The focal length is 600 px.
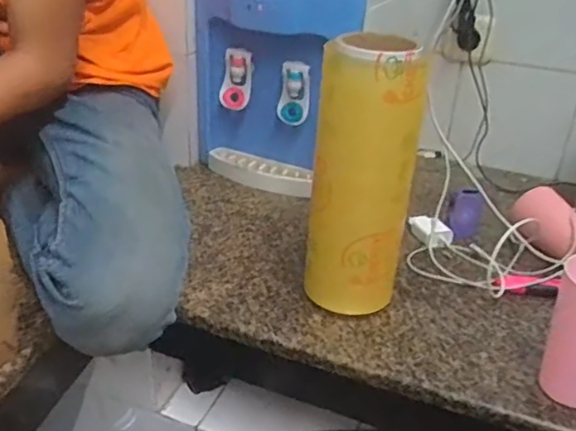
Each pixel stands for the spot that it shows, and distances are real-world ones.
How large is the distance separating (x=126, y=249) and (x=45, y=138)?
0.862 ft

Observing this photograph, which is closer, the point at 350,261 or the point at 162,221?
the point at 162,221

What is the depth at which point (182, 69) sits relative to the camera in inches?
38.08

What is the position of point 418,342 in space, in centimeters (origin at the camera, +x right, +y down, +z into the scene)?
(15.0, 14.6, 68.8)

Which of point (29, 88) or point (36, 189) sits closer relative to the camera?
point (29, 88)

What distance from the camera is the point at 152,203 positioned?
62.5 cm

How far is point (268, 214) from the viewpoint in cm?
91.5

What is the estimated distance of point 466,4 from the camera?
94.5cm

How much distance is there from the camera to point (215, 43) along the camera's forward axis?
0.929m

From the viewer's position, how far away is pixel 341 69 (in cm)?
59.1

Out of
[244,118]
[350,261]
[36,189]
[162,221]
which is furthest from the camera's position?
[244,118]

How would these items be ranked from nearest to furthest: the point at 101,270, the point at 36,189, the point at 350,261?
1. the point at 101,270
2. the point at 350,261
3. the point at 36,189

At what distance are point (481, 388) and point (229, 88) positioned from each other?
58.0 centimetres

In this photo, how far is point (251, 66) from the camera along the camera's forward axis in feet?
3.011

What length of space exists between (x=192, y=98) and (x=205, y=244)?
277 millimetres

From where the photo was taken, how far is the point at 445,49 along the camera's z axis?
1.021 m

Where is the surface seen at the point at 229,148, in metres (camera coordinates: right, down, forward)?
(-0.101, -0.115, 1.032)

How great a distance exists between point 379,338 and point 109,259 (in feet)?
1.042

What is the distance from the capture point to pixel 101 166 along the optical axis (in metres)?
0.665

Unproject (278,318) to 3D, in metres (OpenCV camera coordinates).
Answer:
(-0.012, 0.121, 0.710)

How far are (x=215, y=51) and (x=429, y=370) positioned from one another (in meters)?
0.574

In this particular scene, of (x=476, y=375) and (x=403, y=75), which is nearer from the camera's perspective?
(x=403, y=75)

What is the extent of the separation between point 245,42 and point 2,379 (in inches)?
22.31
